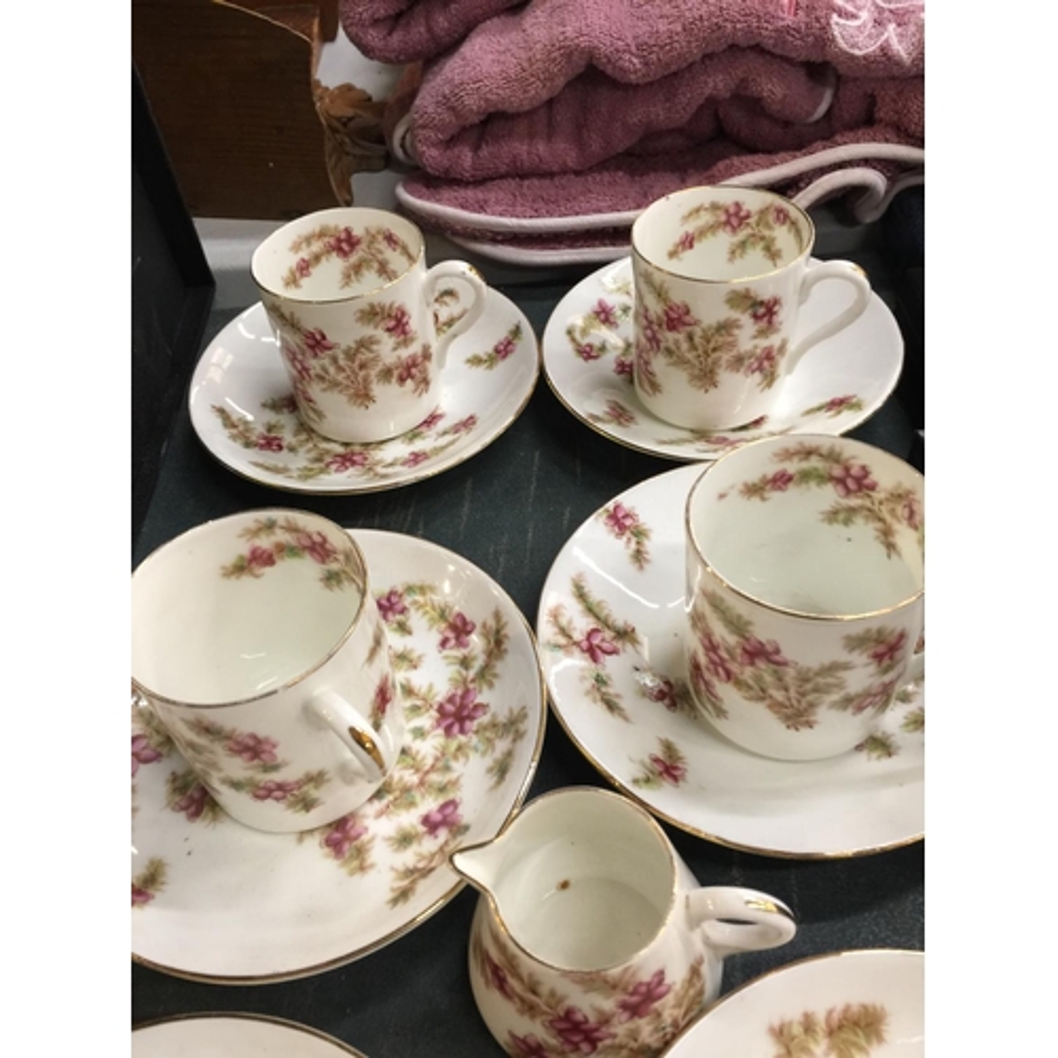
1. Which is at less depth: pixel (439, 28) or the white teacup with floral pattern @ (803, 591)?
The white teacup with floral pattern @ (803, 591) is nearer the lens.
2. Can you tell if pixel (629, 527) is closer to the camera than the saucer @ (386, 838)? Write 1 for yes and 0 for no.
0
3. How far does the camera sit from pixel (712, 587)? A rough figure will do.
Estimated at 33cm.
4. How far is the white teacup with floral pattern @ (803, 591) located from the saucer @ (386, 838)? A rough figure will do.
roughly 13cm
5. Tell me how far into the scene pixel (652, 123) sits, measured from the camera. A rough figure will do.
It's about 51cm away.
